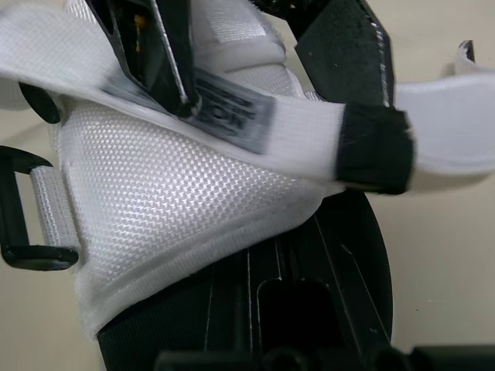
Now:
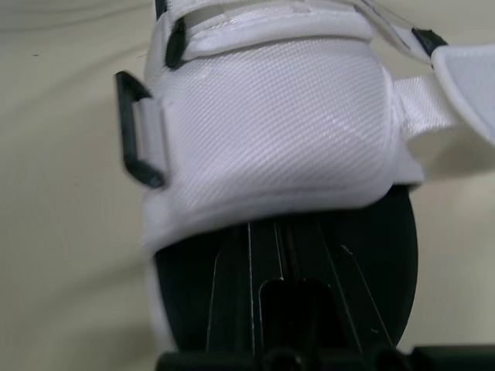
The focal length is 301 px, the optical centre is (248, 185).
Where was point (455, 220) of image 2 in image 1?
[435, 210]
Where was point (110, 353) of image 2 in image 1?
out of view
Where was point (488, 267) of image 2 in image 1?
[478, 258]
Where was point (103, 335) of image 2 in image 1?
out of view
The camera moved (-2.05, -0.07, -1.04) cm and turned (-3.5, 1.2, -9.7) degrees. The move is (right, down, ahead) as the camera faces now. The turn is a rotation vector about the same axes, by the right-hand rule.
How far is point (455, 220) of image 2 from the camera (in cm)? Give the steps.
Match in image 1: (435, 210)
Lens distortion: small
Without the rotation = (435, 210) rotated by (3.5, -1.2, 9.7) degrees = (420, 221)
Shift in x = 420 − 455 = -35 px
Pixels from centre = 420 − 248 = 172 px
Depth = (focal length × move right − pixels from centre × move ahead) / shift = (301 × (-2.05) − 172 × (-1.04)) / (-35) = (-617.05 − (-178.88)) / (-35) = -438.17 / (-35) = 12.5 cm
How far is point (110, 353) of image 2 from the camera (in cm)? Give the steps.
Match in image 1: out of view, so can't triangulate
Depth by eye ≈ 8.4 cm
